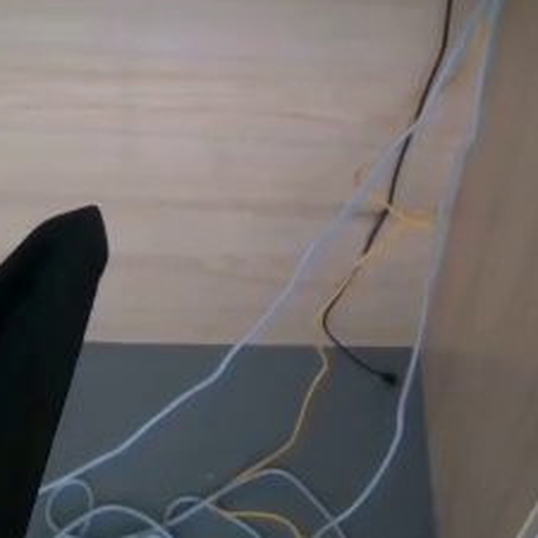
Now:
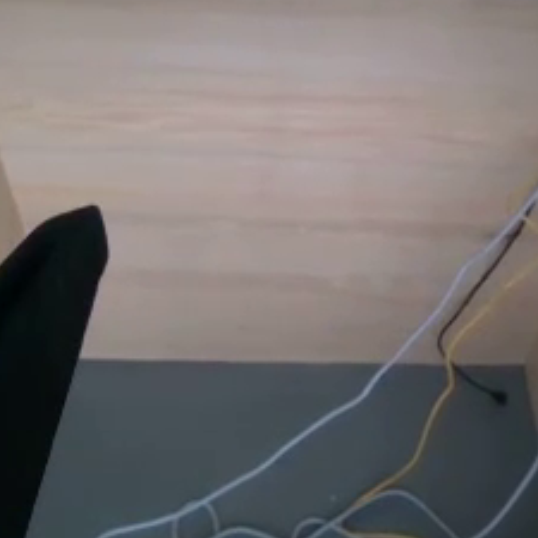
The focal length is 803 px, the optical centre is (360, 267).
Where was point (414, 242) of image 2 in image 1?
[284, 221]
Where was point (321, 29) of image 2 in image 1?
[151, 4]
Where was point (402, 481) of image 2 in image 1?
[280, 461]
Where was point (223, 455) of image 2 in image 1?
[106, 433]
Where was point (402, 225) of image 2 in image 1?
[268, 204]
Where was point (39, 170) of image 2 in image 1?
out of view
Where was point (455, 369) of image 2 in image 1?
[336, 350]
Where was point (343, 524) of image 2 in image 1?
[217, 502]
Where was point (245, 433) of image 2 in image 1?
[130, 412]
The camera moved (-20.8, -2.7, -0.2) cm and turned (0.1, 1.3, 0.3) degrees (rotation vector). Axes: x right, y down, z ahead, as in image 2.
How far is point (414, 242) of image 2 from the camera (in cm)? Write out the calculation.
Same point in image 1: (284, 221)
Lens distortion: small
Corrected for the turn = (284, 221) rotated by (-0.1, -1.3, -0.3) degrees = (265, 223)
Shift in x = 265 - 414 = -149 px
Pixels from centre = 265 - 360 = -95 px
Depth = (focal length * move right - pixels from centre * move ahead) / shift = (803 * (-20.8) - (-95) * (-0.2)) / (-149) = (-16702.4 - 19) / (-149) = -16721.4 / (-149) = 112.2 cm
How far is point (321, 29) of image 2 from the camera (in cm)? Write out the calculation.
Same point in image 1: (151, 4)
Lens distortion: small
Corrected for the turn = (151, 4) rotated by (-0.1, -1.3, -0.3) degrees = (130, 5)
Shift in x = 130 - 321 = -191 px
Pixels from centre = 130 - 360 = -230 px
Depth = (focal length * move right - pixels from centre * move ahead) / shift = (803 * (-20.8) - (-230) * (-0.2)) / (-191) = (-16702.4 - 46) / (-191) = -16748.4 / (-191) = 87.7 cm
